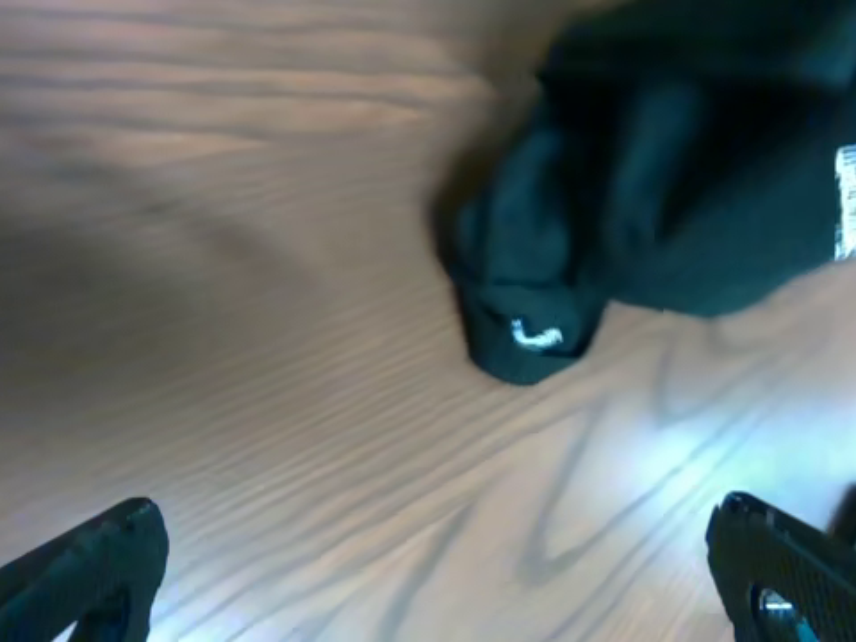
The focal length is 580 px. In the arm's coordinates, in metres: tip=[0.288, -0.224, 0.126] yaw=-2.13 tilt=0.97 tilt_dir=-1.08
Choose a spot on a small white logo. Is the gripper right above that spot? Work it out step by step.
Small white logo: pixel (548, 337)
Where the gripper would land: (208, 523)
Error right in the picture ≈ 0.140 m
Error up in the picture ≈ 0.087 m
Picture right, in the arm's axes = (cos(yaw), sin(yaw)) = (cos(-2.13), sin(-2.13)) = (-0.531, -0.848)
Picture up, in the arm's axes = (-sin(yaw), cos(yaw)) = (0.848, -0.531)
Move = error right * picture right + error up * picture up = 0.140 * (-0.531, -0.848) + 0.087 * (0.848, -0.531) = (-0.001, -0.165) m
New position = tip + move = (0.288, -0.224) + (-0.001, -0.165) = (0.287, -0.389) m
Length of the move = sqrt((-0.001)^2 + (-0.165)^2) = 0.165 m
Lined up (within 0.02 m)? 0.165 >= 0.02, so no
